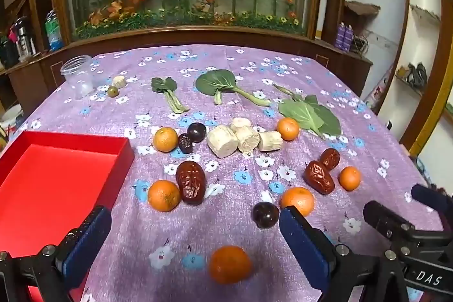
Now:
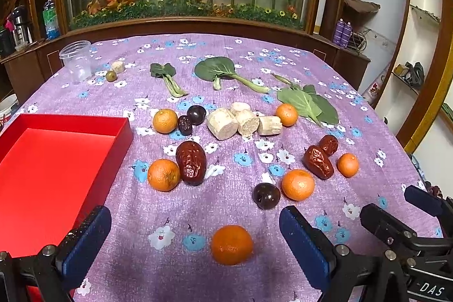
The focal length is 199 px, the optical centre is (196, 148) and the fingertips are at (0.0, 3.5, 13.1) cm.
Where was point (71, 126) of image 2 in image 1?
[73, 144]
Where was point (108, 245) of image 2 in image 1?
[110, 263]
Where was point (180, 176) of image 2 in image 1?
[179, 196]
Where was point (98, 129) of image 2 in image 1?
[99, 148]
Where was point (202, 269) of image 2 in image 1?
[201, 287]
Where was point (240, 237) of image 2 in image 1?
[238, 257]
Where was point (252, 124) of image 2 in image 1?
[252, 141]
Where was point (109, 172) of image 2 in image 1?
[111, 192]
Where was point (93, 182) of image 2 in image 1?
[96, 202]
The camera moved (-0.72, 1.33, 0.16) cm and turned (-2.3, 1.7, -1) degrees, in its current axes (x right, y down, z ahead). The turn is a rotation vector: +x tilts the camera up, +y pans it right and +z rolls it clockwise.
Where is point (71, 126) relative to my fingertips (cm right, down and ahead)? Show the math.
Same point in image 1: (73, 144)
Lens distortion: too large to triangulate
Depth ≈ 25.1 cm
Right of the camera ≈ -18.4 cm
Down from the camera ≈ -3.3 cm
Offset = (right, down, depth) − fingertips = (-18.4, -3.3, 25.1) − (0.0, 3.5, 13.1) = (-18.4, -6.8, 12.0) cm
Between the fingers? no
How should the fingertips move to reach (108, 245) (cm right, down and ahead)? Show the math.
Same point in image 1: (110, 263)
Lens distortion: too large to triangulate
Depth ≈ 15.4 cm
Right of the camera ≈ -8.0 cm
Down from the camera ≈ 8.8 cm
Offset = (right, down, depth) − fingertips = (-8.0, 8.8, 15.4) − (0.0, 3.5, 13.1) = (-8.0, 5.3, 2.3) cm
Between the fingers? no
